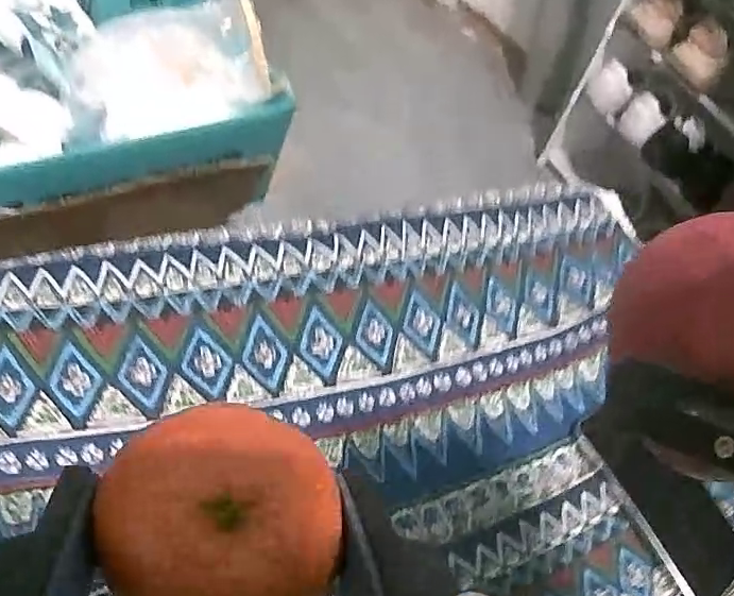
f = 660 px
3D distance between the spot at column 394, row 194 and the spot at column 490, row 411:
75 centimetres
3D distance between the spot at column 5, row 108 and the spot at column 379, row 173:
77 centimetres
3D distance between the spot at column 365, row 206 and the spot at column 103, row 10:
56 centimetres
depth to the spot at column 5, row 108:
45 centimetres
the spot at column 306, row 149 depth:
113 centimetres
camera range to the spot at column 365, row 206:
108 centimetres
